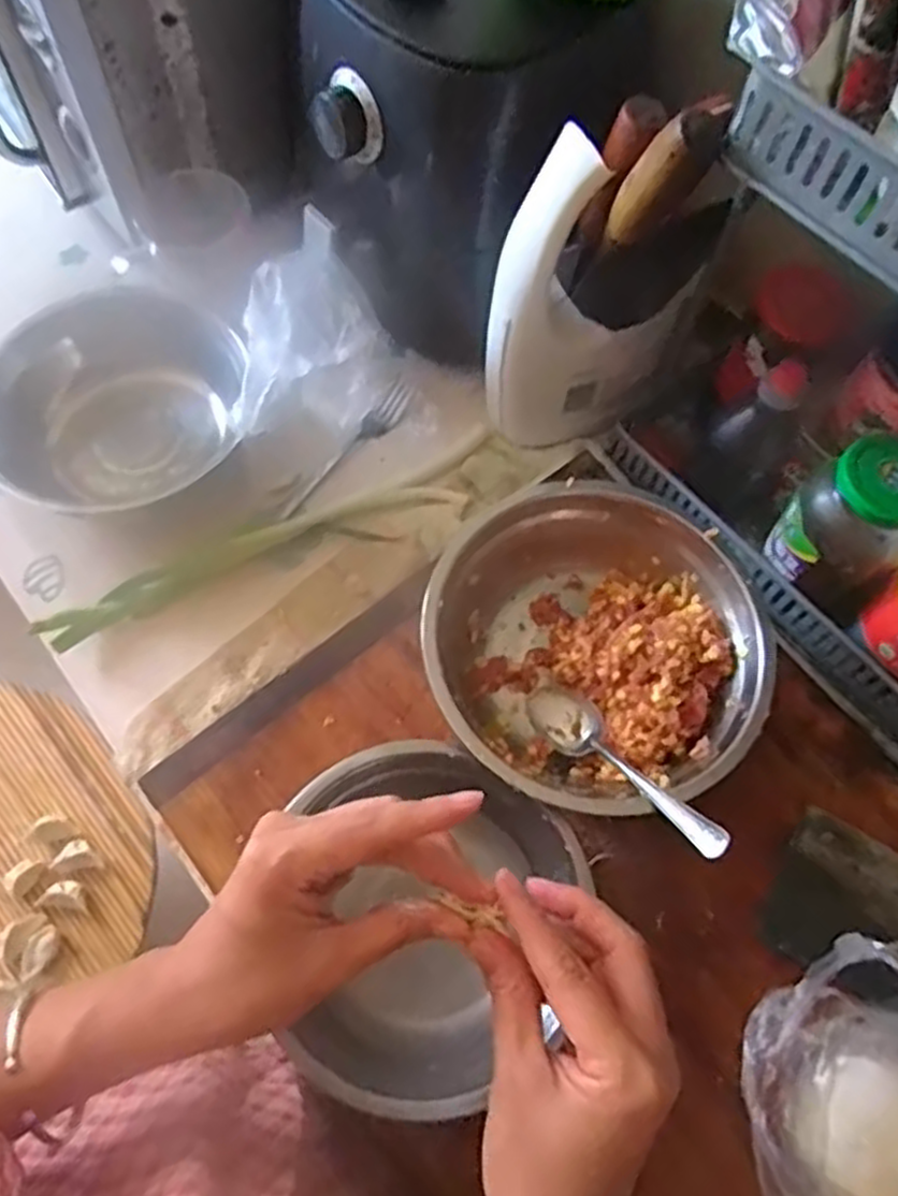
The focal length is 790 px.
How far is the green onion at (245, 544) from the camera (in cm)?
60.0
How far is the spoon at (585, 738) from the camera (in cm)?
47.6
